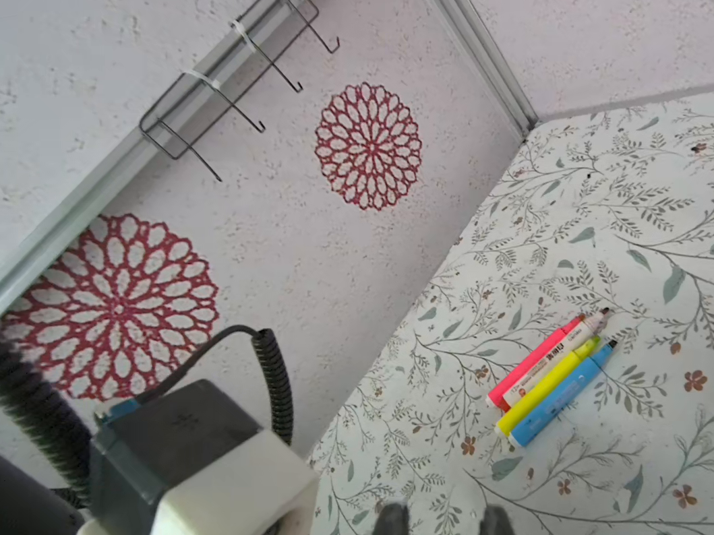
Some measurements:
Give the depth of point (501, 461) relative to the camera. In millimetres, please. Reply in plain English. The distance between the lens and point (501, 461) is 381 mm.
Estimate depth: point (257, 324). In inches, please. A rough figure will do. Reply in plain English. The estimated depth of point (257, 324) from the camera is 26 in.
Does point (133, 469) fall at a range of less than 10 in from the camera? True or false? true
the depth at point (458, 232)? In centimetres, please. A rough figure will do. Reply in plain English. The estimated depth of point (458, 232) from the camera is 76 cm.
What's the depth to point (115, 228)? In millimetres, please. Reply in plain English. Point (115, 228) has a depth from the camera of 579 mm.
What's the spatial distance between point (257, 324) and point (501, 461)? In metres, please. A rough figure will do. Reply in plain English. The actual distance between point (257, 324) and point (501, 461) is close to 0.38 m.
